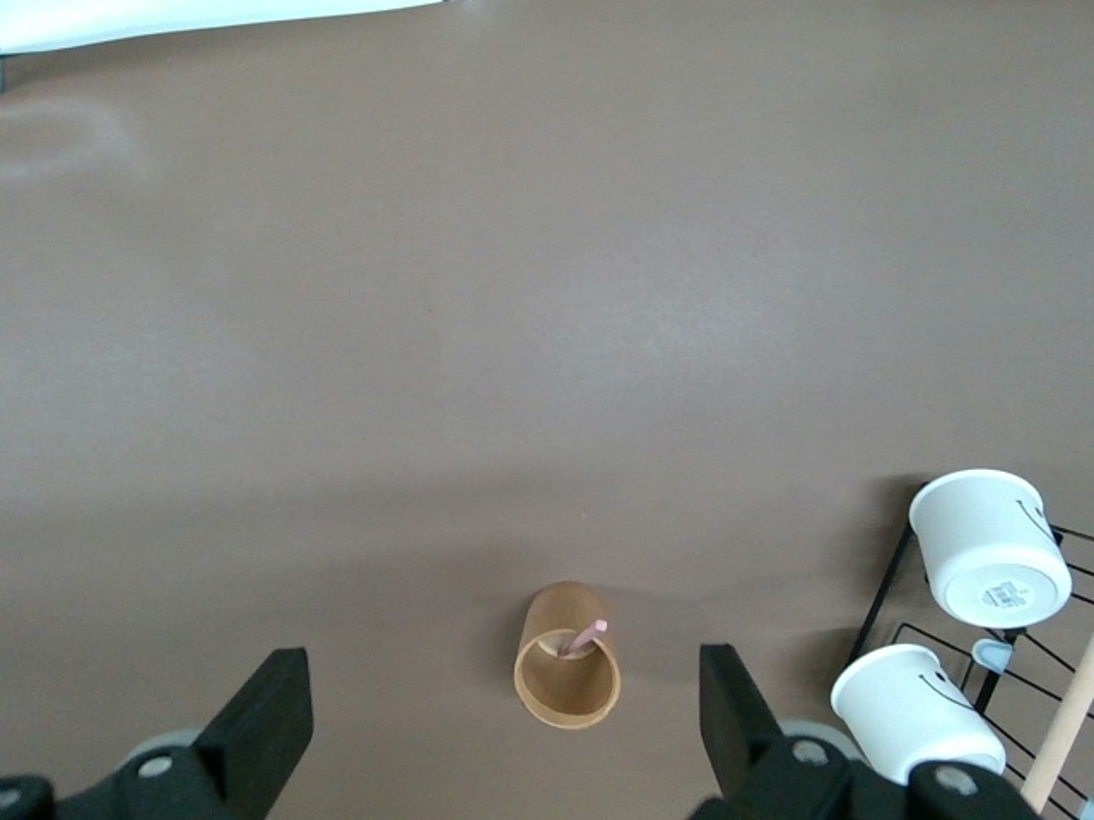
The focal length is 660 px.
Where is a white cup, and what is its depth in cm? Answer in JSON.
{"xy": [997, 571], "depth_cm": 46.9}
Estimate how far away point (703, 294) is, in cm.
60.9
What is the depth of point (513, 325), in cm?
61.8
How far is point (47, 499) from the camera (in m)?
0.64
